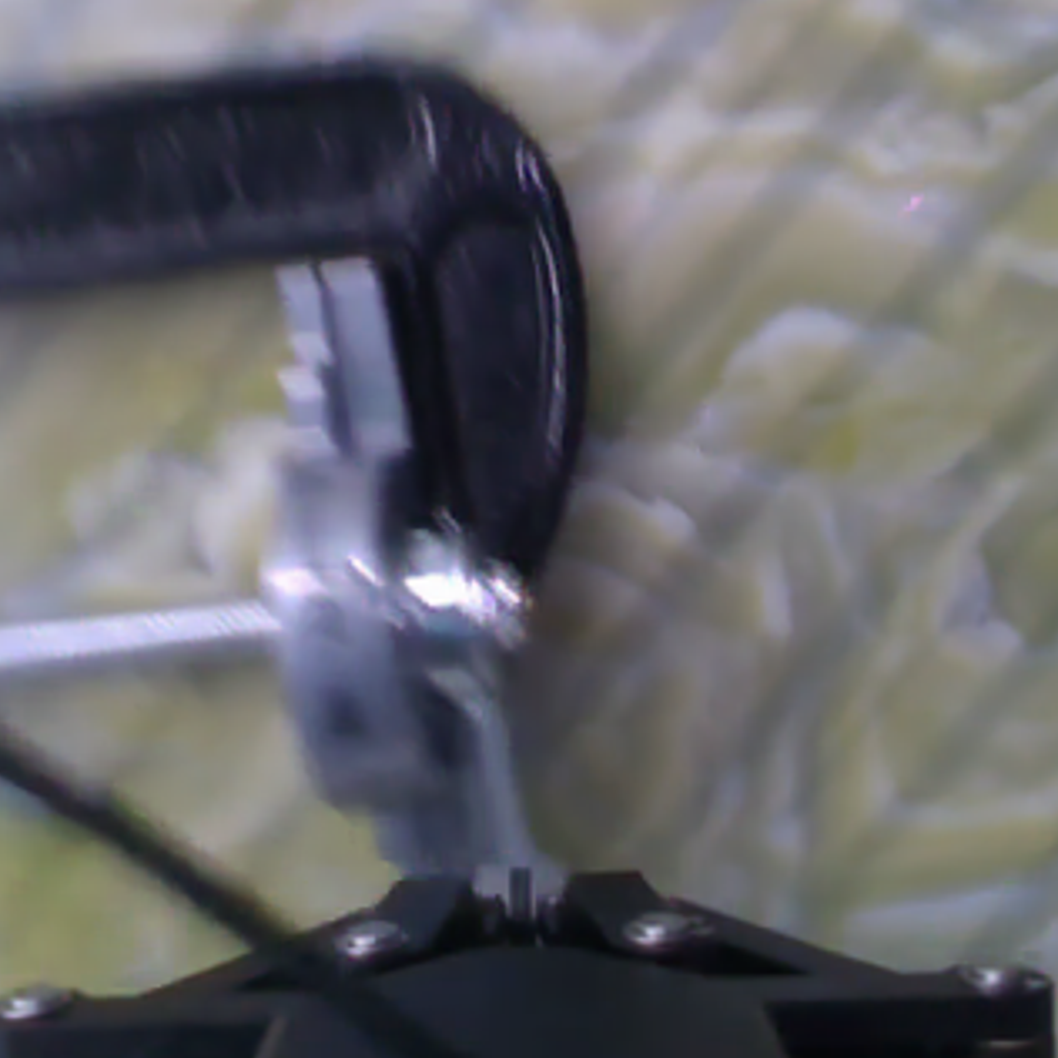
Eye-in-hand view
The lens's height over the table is 36.5 cm.
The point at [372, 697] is 8.7 cm above the table.
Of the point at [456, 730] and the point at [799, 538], the point at [799, 538] is lower.
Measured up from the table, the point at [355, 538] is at 7.7 cm.
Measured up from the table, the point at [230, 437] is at 0.0 cm.
